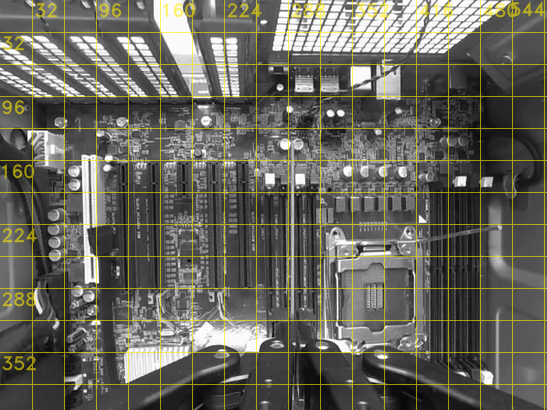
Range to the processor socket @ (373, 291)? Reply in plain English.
Maybe 0.248 metres.
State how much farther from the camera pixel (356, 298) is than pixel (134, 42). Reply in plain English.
Around 0.099 metres deeper.
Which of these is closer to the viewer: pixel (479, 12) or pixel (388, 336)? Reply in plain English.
That's pixel (479, 12).
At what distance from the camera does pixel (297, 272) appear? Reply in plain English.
Approximately 0.241 metres.
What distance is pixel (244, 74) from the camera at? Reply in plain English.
I'd say 0.191 metres.
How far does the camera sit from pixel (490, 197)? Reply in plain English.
Somewhere near 0.258 metres.
